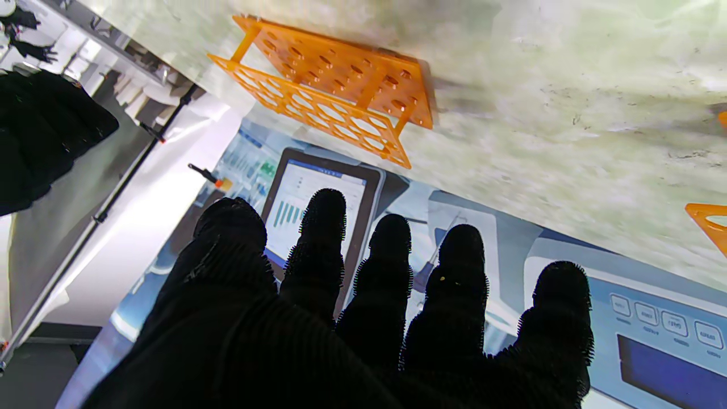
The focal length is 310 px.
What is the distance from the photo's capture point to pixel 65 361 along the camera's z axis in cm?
321.7

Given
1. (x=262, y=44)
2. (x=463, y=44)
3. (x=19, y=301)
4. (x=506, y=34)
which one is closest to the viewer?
(x=506, y=34)

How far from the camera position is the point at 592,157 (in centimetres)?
21.8

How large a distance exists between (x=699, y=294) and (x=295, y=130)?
2.604ft

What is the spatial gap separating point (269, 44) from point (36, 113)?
0.716 feet

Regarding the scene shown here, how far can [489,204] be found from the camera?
1.570 feet

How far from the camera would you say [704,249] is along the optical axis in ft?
0.844

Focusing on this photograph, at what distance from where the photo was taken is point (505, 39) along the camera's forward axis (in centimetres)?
16.8

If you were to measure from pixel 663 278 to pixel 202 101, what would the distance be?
1595 millimetres

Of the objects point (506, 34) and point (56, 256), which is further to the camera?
point (56, 256)

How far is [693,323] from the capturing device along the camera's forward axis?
1.446 ft

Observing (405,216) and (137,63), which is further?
(137,63)

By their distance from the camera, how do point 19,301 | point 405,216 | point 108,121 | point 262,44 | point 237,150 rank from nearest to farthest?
point 108,121, point 262,44, point 405,216, point 237,150, point 19,301

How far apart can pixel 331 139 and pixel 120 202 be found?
1.116m

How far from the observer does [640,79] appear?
0.145m

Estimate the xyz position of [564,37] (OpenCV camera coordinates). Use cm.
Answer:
(9.8, -8.0, 14.8)

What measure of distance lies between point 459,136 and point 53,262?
5.415 feet

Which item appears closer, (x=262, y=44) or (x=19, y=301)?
(x=262, y=44)

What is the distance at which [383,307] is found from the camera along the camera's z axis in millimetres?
115

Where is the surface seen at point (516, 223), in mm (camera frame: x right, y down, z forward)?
(308, 39, 610)

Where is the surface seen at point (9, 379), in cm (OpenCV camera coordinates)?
(-312.6, 157.4, 269.3)

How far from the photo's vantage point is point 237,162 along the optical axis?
1.085m

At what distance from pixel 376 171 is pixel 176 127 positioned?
0.996 meters
